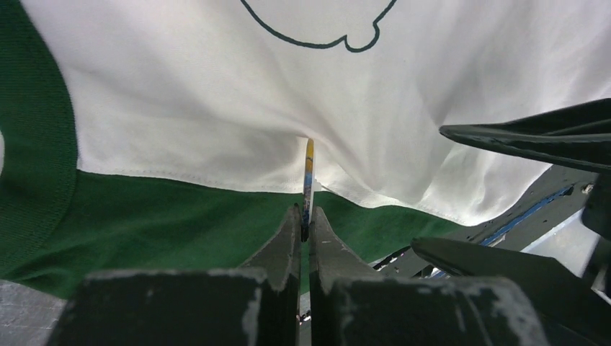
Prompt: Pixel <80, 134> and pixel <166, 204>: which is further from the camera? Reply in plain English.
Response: Given pixel <80, 134> and pixel <166, 204>, the farther one from the lens is pixel <166, 204>.

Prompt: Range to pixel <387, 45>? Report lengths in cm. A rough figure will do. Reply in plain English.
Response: Pixel <387, 45> appears at a camera distance of 15 cm.

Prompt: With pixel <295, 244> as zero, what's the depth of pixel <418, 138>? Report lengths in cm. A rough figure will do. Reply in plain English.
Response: The depth gap between pixel <295, 244> and the farther pixel <418, 138> is 8 cm.

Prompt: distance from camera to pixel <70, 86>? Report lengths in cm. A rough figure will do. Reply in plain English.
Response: From the viewpoint of this photo, pixel <70, 86> is 12 cm away.

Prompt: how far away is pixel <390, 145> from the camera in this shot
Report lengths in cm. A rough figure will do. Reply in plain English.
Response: The distance between the camera and pixel <390, 145> comes out to 17 cm.

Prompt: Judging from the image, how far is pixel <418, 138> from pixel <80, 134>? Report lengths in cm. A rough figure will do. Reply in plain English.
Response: A string stretched from pixel <418, 138> to pixel <80, 134> would measure 16 cm.

